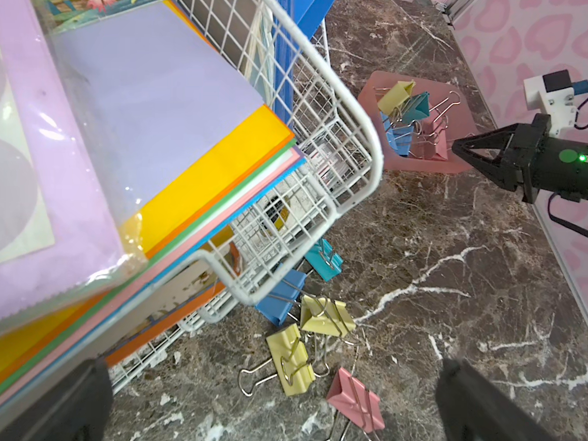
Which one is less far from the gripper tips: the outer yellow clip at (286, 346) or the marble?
Closest is the outer yellow clip.
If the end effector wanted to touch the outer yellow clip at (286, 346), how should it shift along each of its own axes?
Using the gripper's own axes, the move from the fingertips to the outer yellow clip at (286, 346) is 0.5 in right, 7.1 in down and 6.1 in forward.
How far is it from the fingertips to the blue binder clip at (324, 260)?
Estimated at 10.3 in.
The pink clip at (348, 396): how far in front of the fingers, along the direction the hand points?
5.5 in in the pointing direction.
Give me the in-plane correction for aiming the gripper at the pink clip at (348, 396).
The move is 2.8 in right and 8.8 in down.
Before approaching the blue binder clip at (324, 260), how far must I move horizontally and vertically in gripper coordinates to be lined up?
Aligning the claw with the blue binder clip at (324, 260) in gripper coordinates takes 2.0 in right and 5.4 in down.
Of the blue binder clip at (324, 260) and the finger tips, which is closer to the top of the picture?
The blue binder clip at (324, 260) is closer to the top edge than the finger tips.
